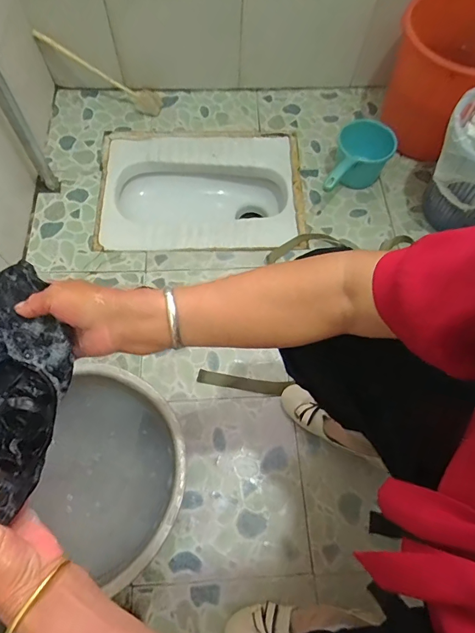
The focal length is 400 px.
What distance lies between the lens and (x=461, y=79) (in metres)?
0.80

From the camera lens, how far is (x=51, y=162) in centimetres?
103.1

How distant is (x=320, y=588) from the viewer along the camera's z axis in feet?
2.21

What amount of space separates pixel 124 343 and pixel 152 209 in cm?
74.8

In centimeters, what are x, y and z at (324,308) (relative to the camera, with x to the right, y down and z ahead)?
(7.5, -0.7, 34.6)

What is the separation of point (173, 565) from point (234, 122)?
1.07 metres

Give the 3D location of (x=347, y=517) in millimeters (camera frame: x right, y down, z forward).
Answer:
(194, 355, 721)

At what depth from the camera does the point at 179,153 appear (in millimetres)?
1066

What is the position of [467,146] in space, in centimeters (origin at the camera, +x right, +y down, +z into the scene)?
(42.2, -31.2, 73.2)

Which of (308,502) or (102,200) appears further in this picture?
(102,200)

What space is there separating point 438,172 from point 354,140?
26.6 centimetres

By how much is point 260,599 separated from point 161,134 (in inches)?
42.79

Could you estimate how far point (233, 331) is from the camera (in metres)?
0.36

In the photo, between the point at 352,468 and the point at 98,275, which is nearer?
the point at 352,468

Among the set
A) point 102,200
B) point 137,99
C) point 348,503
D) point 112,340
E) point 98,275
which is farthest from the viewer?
point 137,99

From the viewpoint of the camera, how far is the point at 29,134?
2.756ft

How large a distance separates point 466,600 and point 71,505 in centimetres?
58.5

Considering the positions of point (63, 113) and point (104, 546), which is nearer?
point (104, 546)

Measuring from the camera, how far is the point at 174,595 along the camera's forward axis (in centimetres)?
66.3

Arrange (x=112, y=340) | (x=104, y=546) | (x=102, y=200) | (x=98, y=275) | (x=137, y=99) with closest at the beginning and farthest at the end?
(x=112, y=340) < (x=104, y=546) < (x=98, y=275) < (x=102, y=200) < (x=137, y=99)

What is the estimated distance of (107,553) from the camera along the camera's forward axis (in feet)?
2.05

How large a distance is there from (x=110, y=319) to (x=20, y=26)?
1064 mm

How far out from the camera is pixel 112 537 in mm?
636
